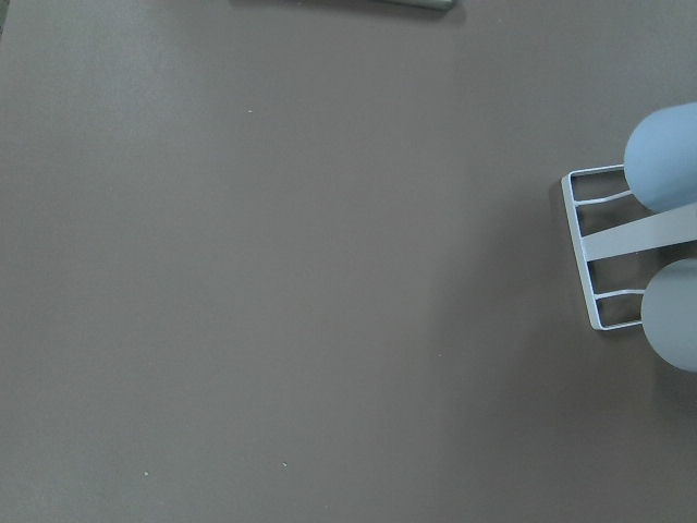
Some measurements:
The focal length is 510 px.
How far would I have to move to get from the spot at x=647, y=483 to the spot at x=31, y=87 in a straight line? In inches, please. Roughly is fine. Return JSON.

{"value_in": 24}

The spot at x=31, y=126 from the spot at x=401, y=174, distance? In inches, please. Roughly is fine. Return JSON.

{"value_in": 12}

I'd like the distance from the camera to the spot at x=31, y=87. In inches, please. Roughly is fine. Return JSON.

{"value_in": 17}

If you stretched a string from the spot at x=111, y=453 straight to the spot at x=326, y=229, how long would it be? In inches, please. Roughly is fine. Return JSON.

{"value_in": 10}

